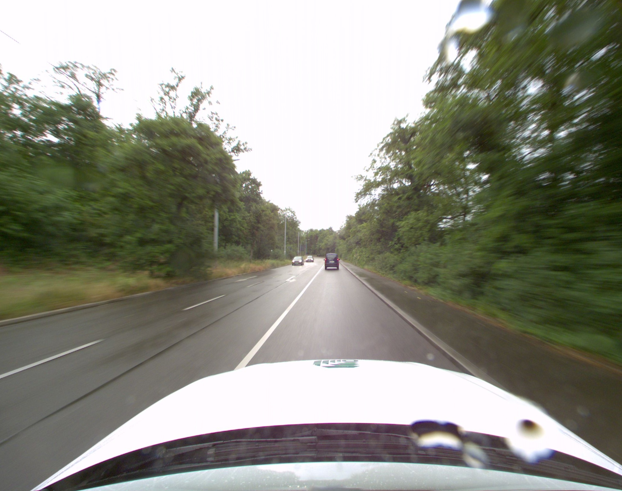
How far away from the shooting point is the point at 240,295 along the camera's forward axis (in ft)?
36.8

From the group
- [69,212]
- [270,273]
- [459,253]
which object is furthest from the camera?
[270,273]

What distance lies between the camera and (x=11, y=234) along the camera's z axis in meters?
13.6

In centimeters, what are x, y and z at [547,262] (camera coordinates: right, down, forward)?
(470, 33, 512)

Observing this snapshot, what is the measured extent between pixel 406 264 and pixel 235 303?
9210 millimetres

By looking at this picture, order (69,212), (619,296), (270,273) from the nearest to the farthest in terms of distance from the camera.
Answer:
(619,296) < (69,212) < (270,273)

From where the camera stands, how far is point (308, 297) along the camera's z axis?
10.1 m

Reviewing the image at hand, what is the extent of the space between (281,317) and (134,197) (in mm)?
10504

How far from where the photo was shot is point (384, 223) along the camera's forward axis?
20579mm

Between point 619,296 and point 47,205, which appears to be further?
point 47,205

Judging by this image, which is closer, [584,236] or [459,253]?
[584,236]

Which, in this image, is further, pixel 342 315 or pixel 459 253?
pixel 459 253

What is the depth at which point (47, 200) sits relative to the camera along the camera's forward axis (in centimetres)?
1473

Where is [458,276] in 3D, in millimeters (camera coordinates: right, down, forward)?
(4936, 1034, 8843)

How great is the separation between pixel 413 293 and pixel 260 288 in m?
7.09

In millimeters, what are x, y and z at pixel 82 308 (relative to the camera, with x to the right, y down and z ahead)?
(-6629, 1839, 8576)

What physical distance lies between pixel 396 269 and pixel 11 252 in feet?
62.3

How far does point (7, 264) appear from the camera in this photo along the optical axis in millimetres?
13744

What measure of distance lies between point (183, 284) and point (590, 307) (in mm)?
15181

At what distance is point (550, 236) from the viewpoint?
17.7ft

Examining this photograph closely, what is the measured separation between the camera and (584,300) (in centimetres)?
420

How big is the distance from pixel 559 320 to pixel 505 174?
14.5ft

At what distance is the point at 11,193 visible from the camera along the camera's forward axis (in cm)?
1387
